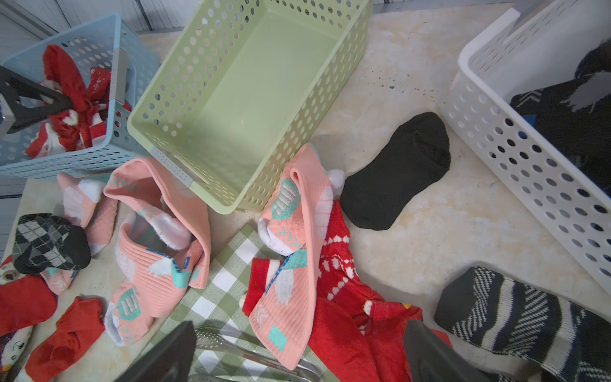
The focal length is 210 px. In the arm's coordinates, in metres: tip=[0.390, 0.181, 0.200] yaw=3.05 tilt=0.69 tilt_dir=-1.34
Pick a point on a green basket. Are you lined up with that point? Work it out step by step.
Green basket: at (185, 99)
Where the gripper would land if lowered straight down: (339, 275)
Gap right in the image: about -0.215 m
Gap up in the image: about 0.231 m
Image right, in the arm's axes = (cos(yaw), sin(yaw)) = (cos(3.05), sin(3.05)) = (-0.996, 0.091)
Image up, in the arm's axes = (-sin(yaw), cos(yaw)) = (-0.091, -0.996)
Move = gap right * image right + gap up * image up = -0.215 * (-0.996, 0.091) + 0.231 * (-0.091, -0.996) = (0.193, -0.250) m
Goal = tip + move = (0.390, 0.181) + (0.193, -0.250) = (0.583, -0.069) m
Length of the move = sqrt(0.193^2 + (-0.250)^2) = 0.316 m
Lined up (within 0.02 m)? 0.316 >= 0.02, so no
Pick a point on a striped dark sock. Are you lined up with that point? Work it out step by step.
Striped dark sock: at (516, 314)
Where the gripper would land if lowered straight down: (339, 275)
Gap right in the image: about 0.174 m
Gap up in the image: about -0.027 m
Image right, in the arm's axes = (cos(yaw), sin(yaw)) = (cos(3.05), sin(3.05)) = (-0.996, 0.091)
Image up, in the arm's axes = (-sin(yaw), cos(yaw)) = (-0.091, -0.996)
Move = gap right * image right + gap up * image up = 0.174 * (-0.996, 0.091) + (-0.027) * (-0.091, -0.996) = (-0.171, 0.043) m
Goal = tip + move = (0.390, 0.181) + (-0.171, 0.043) = (0.219, 0.224) m
Length of the move = sqrt((-0.171)^2 + 0.043^2) = 0.176 m
Lined up (within 0.02 m)? 0.176 >= 0.02, so no
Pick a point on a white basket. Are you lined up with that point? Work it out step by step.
White basket: at (489, 138)
Where the gripper would land if lowered straight down: (339, 275)
Gap right in the image: about 0.157 m
Gap up in the image: about 0.135 m
Image right, in the arm's axes = (cos(yaw), sin(yaw)) = (cos(3.05), sin(3.05)) = (-0.996, 0.091)
Image up, in the arm's axes = (-sin(yaw), cos(yaw)) = (-0.091, -0.996)
Move = gap right * image right + gap up * image up = 0.157 * (-0.996, 0.091) + 0.135 * (-0.091, -0.996) = (-0.169, -0.120) m
Goal = tip + move = (0.390, 0.181) + (-0.169, -0.120) = (0.221, 0.061) m
Length of the move = sqrt((-0.169)^2 + (-0.120)^2) = 0.207 m
Lined up (within 0.02 m)? 0.207 >= 0.02, so no
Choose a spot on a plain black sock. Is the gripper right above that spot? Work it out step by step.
Plain black sock: at (396, 172)
Where the gripper would land if lowered straight down: (339, 275)
Gap right in the image: about 0.073 m
Gap up in the image: about 0.116 m
Image right, in the arm's axes = (cos(yaw), sin(yaw)) = (cos(3.05), sin(3.05)) = (-0.996, 0.091)
Image up, in the arm's axes = (-sin(yaw), cos(yaw)) = (-0.091, -0.996)
Move = gap right * image right + gap up * image up = 0.073 * (-0.996, 0.091) + 0.116 * (-0.091, -0.996) = (-0.083, -0.109) m
Goal = tip + move = (0.390, 0.181) + (-0.083, -0.109) = (0.307, 0.072) m
Length of the move = sqrt((-0.083)^2 + (-0.109)^2) = 0.137 m
Lined up (within 0.02 m)? 0.137 >= 0.02, so no
